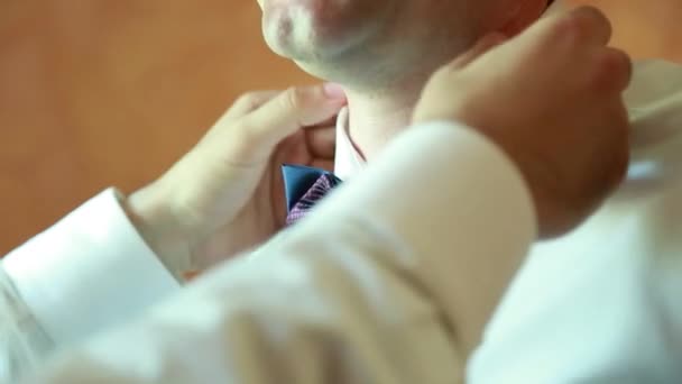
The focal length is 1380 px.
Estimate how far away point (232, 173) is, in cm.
88.5
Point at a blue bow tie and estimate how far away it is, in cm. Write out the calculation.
Pixel: (305, 188)
Edges: (287, 222), (322, 170)
Size in pixels = sqrt((322 - 287)^2 + (222 - 170)^2) = 63 px
Actual size: about 4.2 cm
Depth = focal length * actual size / size in pixels = 1380 * 4.2 / 63 = 92.0 cm
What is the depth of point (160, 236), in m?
0.885
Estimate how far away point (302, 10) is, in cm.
79.9
